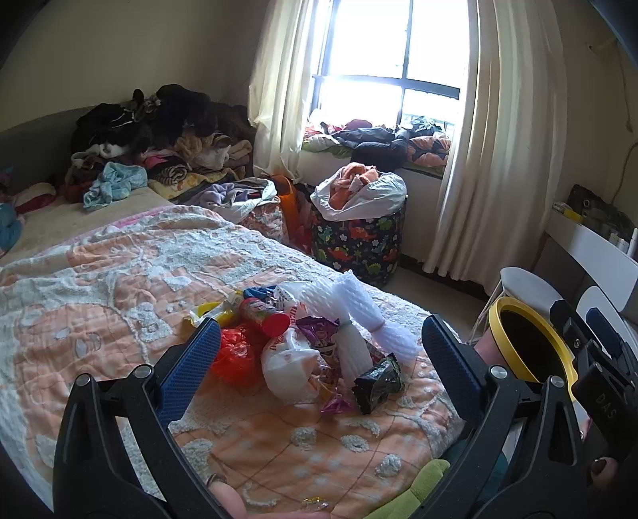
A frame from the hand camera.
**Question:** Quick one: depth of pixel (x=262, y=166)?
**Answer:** About 173 centimetres.

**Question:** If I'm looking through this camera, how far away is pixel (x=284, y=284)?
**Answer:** About 33 centimetres.

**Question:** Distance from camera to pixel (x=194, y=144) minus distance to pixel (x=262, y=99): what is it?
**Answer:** About -28 centimetres.

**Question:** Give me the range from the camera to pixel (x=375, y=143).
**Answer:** About 142 centimetres.

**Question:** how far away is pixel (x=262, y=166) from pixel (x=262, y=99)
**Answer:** About 58 centimetres.

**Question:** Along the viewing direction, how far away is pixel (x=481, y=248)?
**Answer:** About 120 centimetres.

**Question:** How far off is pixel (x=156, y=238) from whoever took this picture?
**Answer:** About 53 centimetres.

